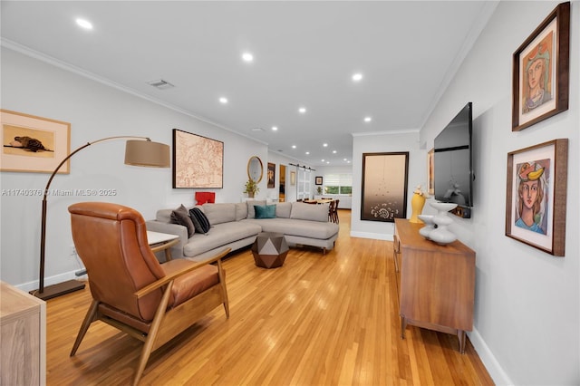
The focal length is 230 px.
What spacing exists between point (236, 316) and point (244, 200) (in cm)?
397

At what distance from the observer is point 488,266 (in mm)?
1703

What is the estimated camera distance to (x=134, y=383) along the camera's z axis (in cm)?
140

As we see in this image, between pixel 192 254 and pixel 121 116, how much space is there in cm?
226

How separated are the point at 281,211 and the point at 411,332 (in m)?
3.71

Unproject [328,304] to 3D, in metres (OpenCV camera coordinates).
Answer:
(0.42, 1.23, 2.50)

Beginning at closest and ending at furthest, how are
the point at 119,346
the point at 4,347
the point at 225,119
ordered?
the point at 4,347, the point at 119,346, the point at 225,119

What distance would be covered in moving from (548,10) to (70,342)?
12.3 ft

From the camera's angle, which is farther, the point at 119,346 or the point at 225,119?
the point at 225,119

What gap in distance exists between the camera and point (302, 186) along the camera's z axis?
11.9 meters

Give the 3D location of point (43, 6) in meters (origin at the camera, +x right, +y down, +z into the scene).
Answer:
(-2.00, -1.52, 1.86)

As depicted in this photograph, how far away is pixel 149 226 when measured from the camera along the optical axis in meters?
3.37

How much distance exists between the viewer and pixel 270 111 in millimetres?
4242

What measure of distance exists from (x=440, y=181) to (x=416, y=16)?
1643mm

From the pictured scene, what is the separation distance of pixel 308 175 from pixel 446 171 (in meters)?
10.4

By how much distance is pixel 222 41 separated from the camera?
87.0 inches

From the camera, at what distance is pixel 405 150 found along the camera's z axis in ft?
17.7

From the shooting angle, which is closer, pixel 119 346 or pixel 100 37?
pixel 119 346

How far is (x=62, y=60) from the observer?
2645 mm

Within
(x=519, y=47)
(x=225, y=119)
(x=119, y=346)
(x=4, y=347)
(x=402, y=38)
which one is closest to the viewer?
(x=4, y=347)

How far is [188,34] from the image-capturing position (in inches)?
84.1

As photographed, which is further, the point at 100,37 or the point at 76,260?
the point at 76,260

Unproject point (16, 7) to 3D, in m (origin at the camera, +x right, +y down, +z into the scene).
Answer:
(-2.25, -1.53, 1.88)
